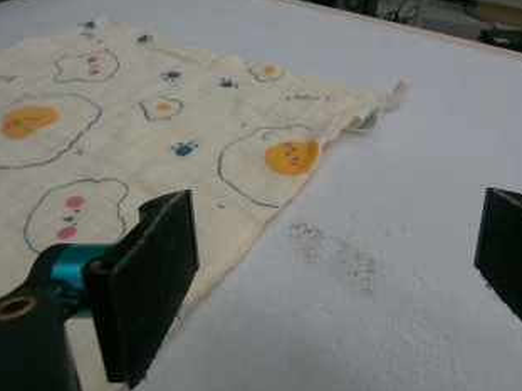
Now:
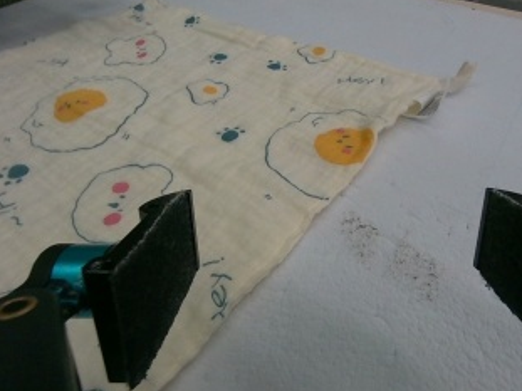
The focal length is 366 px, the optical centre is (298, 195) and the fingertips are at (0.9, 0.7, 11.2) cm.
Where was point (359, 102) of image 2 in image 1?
[306, 117]
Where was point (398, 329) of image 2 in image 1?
[341, 320]
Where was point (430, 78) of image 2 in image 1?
[370, 95]
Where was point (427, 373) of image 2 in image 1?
[366, 356]
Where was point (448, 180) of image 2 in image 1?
[386, 187]
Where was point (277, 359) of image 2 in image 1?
[231, 354]
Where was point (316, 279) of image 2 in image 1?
[266, 280]
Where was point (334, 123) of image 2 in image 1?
[283, 137]
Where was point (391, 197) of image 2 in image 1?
[335, 203]
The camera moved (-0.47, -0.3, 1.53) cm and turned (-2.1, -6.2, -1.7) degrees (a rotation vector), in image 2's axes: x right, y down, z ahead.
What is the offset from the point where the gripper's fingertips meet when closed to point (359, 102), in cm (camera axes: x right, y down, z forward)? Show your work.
Match in image 1: (306, 117)
Lens distortion: small
Without the rotation = (306, 117) rotated by (2.1, 6.2, 1.7) degrees = (349, 103)
Parallax in x = 349 - 359 = -10 px
Pixels from centre = 349 - 298 = 51 px
Depth = (focal length * move right - pixels from centre * move ahead) / parallax = (366 * (-0.47) - 51 * 1.53) / (-10) = (-172.02 - 78.03) / (-10) = -250.05 / (-10) = 25.0 cm
Right of the camera = (x - centre x) * depth / focal length = (359 - 298) * 25.0 / 366 = 4.2 cm
Down from the camera = (y - centre y) * depth / focal length = (102 - 195) * 25.0 / 366 = -6.4 cm
From the fingertips = (right, down, depth) - fingertips = (4.2, -6.4, 25.0) - (0.9, 0.7, 11.2) = (3.3, -7.1, 13.8) cm
Would closing now pinch that exact spot? no
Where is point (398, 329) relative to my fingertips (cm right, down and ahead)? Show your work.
Match in image 1: (341, 320)
Lens distortion: small
Without the rotation = (341, 320) rotated by (2.1, 6.2, 1.7) degrees = (377, 309)
Parallax in x = 377 - 398 = -21 px
Pixels from centre = 377 - 298 = 79 px
Depth = (focal length * move right - pixels from centre * move ahead) / parallax = (366 * (-0.47) - 79 * 1.53) / (-21) = (-172.02 - 120.87) / (-21) = -292.89 / (-21) = 13.9 cm
Right of the camera = (x - centre x) * depth / focal length = (398 - 298) * 13.9 / 366 = 3.8 cm
Down from the camera = (y - centre y) * depth / focal length = (329 - 195) * 13.9 / 366 = 5.1 cm
From the fingertips = (right, down, depth) - fingertips = (3.8, 5.1, 13.9) - (0.9, 0.7, 11.2) = (2.9, 4.4, 2.7) cm
Would closing now pinch that exact spot? no
